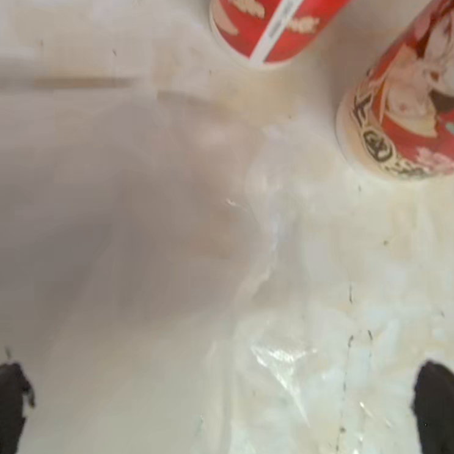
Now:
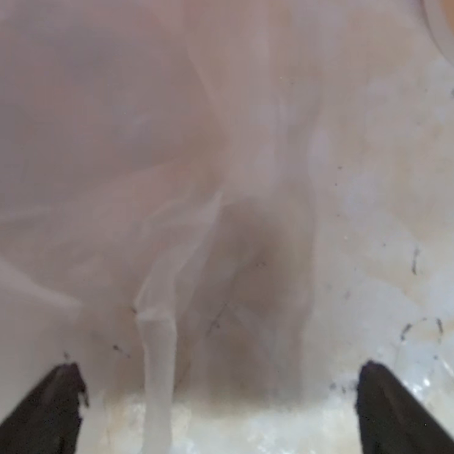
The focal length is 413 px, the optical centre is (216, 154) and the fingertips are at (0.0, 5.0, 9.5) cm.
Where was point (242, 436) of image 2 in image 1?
[258, 427]
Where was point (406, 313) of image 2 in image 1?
[349, 329]
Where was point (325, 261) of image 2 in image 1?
[298, 300]
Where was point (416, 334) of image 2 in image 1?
[357, 342]
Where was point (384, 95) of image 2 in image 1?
[321, 192]
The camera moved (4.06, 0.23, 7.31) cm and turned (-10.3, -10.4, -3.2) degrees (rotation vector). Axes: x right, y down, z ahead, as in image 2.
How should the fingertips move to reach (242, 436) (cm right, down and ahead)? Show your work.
In image 1: (258, 427)
Lens distortion: small
Without the rotation = (258, 427) rotated by (10.3, 10.4, 3.2) degrees = (316, 341)
Parallax in y = 341 - 436 = -95 px
Pixels from centre = 341 - 154 = 187 px
Depth = (focal length * move down - pixels from centre * move ahead) / parallax = (413 * 0.23 - 187 * 7.31) / (-95) = (94.99 - 1366.97) / (-95) = -1271.98 / (-95) = 13.4 cm
Right of the camera ~ 0.9 cm
Down from the camera ~ 8.5 cm
From the fingertips = (right, down, depth) - fingertips = (0.9, 8.5, 13.4) - (0.0, 5.0, 9.5) = (0.9, 3.5, 3.9) cm
Would the fingertips close on that exact spot? no
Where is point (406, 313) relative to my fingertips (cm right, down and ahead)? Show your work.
In image 1: (349, 329)
Lens distortion: small, but non-square pixels can throw off triangulation
Depth by eye ~ 13.0 cm
Right of the camera ~ 6.0 cm
Down from the camera ~ 4.7 cm
From the fingertips = (right, down, depth) - fingertips = (6.0, 4.7, 13.0) - (0.0, 5.0, 9.5) = (6.0, -0.3, 3.5) cm
Would the fingertips close on that exact spot? no
